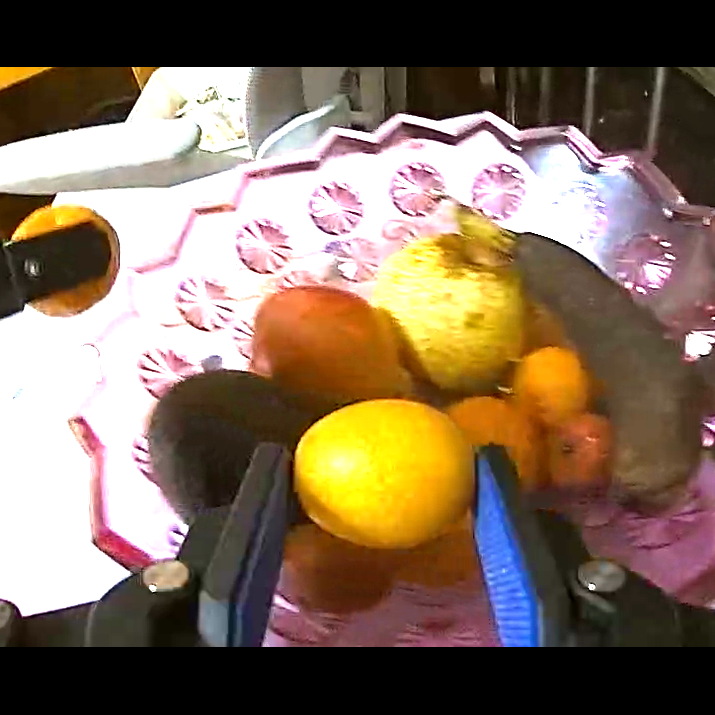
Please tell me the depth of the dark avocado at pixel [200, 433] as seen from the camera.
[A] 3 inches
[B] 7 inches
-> [B]
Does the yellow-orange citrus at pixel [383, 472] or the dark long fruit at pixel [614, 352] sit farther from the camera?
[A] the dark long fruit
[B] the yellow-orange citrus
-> [A]
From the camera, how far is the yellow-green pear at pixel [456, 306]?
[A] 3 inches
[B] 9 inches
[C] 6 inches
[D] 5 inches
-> [B]
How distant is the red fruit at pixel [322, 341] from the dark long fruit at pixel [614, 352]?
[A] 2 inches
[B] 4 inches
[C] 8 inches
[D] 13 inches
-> [B]
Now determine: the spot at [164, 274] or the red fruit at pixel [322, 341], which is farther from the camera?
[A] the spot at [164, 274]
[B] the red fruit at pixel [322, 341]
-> [A]
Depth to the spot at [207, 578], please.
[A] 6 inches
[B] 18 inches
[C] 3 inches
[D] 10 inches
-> [C]
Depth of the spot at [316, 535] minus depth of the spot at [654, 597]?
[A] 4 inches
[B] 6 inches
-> [A]
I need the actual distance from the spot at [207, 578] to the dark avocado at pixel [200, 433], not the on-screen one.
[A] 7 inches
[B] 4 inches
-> [B]
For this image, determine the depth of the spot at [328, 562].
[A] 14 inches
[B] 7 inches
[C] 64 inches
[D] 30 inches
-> [B]
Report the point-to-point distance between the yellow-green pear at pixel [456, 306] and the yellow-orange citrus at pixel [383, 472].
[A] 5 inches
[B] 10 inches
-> [A]
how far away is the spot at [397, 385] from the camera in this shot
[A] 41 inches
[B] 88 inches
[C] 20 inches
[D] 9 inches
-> [D]
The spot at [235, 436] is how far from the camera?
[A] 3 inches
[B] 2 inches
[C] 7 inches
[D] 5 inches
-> [C]
